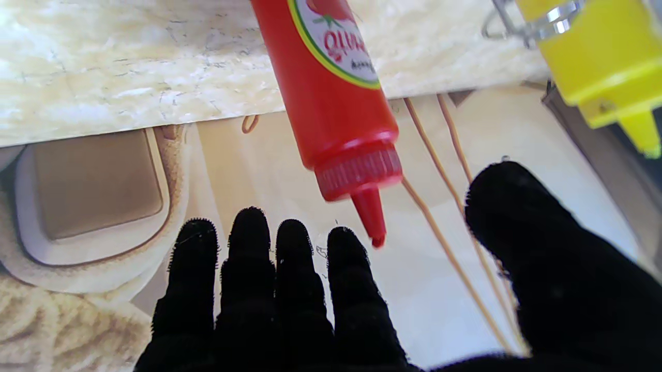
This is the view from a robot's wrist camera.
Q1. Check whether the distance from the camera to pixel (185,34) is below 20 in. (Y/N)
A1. Y

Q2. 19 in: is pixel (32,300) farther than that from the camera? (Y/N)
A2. N

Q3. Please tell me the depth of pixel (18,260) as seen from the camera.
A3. 8.1 in

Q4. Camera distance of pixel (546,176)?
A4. 19.1 in

